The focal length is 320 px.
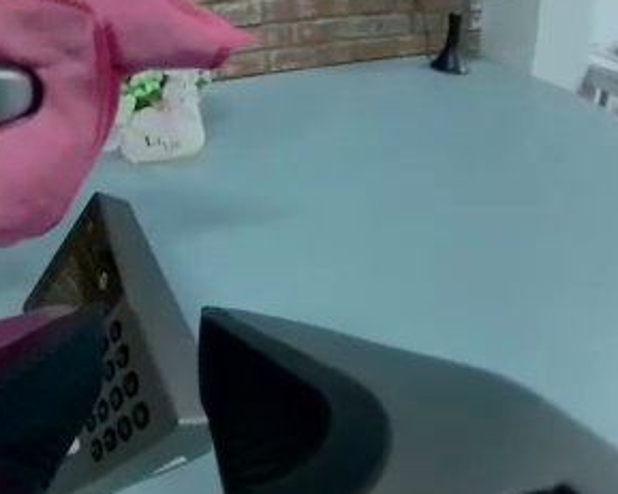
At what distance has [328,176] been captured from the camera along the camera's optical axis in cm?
40.1

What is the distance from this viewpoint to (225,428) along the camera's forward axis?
0.101 metres

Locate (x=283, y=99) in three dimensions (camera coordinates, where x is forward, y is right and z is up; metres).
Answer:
(0.562, -0.033, 0.263)

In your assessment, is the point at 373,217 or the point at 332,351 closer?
the point at 332,351

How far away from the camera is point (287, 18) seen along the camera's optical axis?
59.9cm

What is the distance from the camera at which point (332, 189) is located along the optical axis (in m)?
0.385

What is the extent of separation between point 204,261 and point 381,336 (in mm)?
157

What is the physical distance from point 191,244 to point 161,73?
0.629 feet

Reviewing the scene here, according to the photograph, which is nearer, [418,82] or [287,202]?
[287,202]

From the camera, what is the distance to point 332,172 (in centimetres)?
40.8

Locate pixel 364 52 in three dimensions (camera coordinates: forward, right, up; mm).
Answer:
(742, 169, 453)

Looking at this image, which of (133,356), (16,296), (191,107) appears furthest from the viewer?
(191,107)

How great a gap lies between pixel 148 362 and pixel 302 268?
0.196m

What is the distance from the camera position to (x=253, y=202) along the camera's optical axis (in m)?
0.356

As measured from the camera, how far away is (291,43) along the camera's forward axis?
64.3cm

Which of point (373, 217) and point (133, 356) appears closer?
point (133, 356)

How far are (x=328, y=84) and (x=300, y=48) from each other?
12.9cm

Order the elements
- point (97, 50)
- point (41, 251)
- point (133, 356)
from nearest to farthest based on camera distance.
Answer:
point (97, 50) → point (133, 356) → point (41, 251)

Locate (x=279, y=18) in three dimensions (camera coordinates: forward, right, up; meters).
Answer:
(0.591, -0.026, 0.475)

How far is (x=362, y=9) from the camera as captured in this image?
2.179 ft

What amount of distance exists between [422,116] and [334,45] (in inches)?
12.39

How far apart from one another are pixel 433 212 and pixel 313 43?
1.698 feet

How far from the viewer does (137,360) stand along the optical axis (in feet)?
0.390
